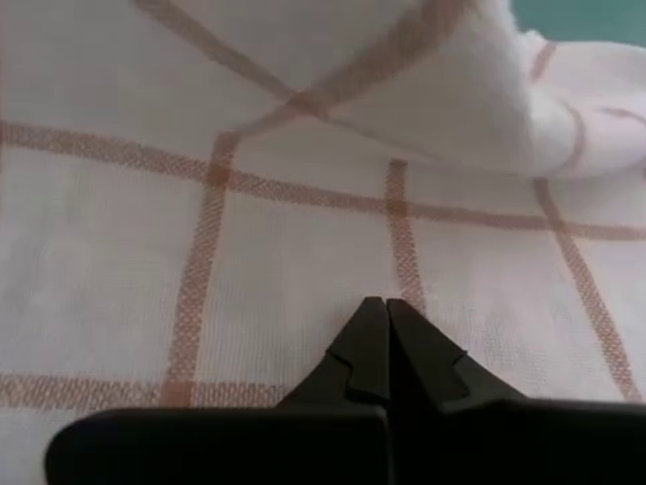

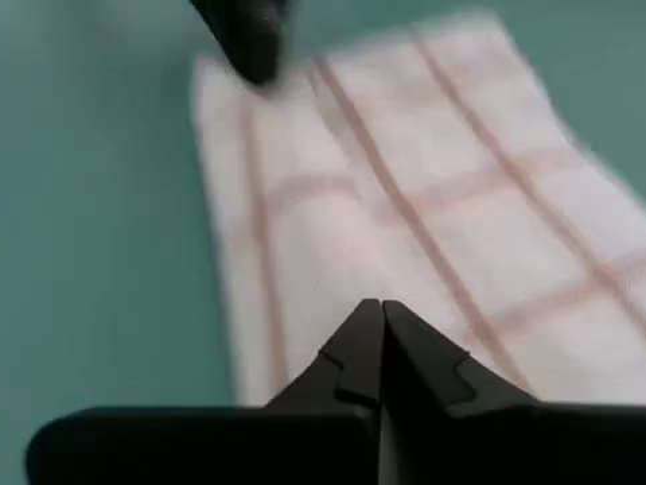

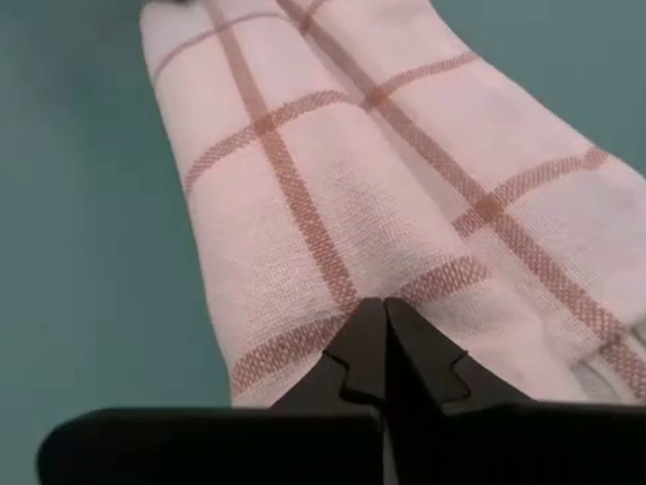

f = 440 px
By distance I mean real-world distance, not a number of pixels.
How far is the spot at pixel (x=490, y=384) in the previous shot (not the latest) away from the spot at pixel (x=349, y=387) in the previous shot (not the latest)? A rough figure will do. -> Close to 2 cm.
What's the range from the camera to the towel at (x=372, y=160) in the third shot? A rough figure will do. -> 13 cm from the camera.
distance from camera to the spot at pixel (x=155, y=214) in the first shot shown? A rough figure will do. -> Its depth is about 12 cm.
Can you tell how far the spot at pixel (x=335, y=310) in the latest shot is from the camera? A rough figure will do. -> Close to 11 cm.
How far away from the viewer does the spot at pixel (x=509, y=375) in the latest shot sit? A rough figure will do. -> Its depth is about 9 cm.
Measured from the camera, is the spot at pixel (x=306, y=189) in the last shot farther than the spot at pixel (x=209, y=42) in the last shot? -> no
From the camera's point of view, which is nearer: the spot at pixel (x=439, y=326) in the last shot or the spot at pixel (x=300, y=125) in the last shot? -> It looks like the spot at pixel (x=439, y=326) in the last shot is nearer.
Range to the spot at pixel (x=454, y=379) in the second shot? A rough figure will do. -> About 6 cm.
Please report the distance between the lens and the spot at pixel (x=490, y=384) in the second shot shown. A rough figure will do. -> About 6 cm.
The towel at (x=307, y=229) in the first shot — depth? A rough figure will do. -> The camera is 13 cm from the towel at (x=307, y=229) in the first shot.
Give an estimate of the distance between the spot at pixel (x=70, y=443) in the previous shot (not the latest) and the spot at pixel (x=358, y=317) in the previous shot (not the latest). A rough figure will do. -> Roughly 6 cm.
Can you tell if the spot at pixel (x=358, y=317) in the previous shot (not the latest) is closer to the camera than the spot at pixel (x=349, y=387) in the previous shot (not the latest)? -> no
